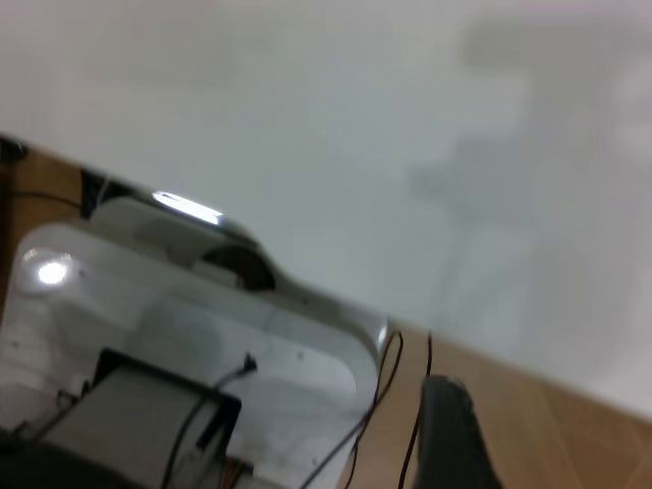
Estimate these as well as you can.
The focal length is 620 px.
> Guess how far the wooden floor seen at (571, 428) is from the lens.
1116 millimetres
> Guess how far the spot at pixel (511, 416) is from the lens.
1128 millimetres
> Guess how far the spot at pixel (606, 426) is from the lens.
1103 millimetres
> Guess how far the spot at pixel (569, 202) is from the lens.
421 millimetres
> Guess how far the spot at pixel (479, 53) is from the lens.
402 millimetres
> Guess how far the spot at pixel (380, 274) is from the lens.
462 millimetres
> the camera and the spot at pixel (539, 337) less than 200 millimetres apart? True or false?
False
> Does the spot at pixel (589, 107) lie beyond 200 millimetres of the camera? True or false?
True
